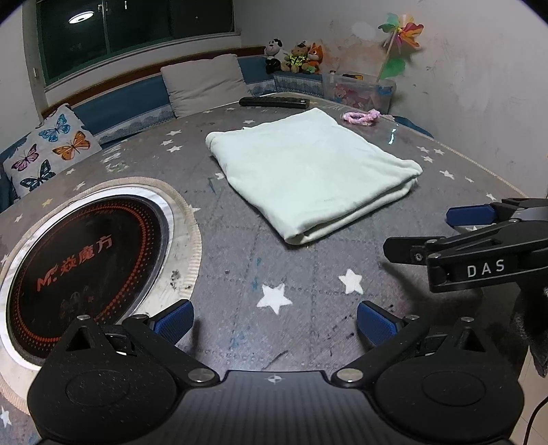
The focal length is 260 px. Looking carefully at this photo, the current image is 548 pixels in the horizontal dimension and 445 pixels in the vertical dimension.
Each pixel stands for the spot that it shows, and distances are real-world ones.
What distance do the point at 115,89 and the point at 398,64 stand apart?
1.812 m

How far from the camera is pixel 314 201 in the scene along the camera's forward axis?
22.5cm

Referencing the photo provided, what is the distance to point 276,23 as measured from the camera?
167.8 cm

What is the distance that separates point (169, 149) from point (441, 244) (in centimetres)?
40.5

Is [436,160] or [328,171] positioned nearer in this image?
[328,171]

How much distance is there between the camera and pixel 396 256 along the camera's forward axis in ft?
0.549

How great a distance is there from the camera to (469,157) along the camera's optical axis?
3.694ft

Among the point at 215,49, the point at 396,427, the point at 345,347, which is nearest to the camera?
the point at 396,427

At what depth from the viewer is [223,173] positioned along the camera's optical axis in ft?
1.003

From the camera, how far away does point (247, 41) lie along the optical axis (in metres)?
2.091

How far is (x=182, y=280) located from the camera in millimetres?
192

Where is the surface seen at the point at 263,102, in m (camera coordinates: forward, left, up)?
(0.530, 0.030, 0.320)

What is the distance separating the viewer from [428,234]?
219mm

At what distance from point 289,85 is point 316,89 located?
295 millimetres

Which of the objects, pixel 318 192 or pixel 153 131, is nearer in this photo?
pixel 318 192

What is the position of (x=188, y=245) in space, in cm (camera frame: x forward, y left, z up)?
(22.1, 8.0, -0.5)

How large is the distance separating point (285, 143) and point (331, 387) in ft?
0.953

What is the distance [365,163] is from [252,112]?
0.350 meters

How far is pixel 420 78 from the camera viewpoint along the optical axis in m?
1.128

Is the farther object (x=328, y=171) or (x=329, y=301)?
(x=328, y=171)

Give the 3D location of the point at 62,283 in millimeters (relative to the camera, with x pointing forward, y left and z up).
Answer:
(190, 220, -44)

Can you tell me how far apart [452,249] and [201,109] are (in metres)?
1.795

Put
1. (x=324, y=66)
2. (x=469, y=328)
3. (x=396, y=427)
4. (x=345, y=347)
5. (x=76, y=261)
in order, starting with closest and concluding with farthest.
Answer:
(x=396, y=427) → (x=469, y=328) → (x=345, y=347) → (x=76, y=261) → (x=324, y=66)
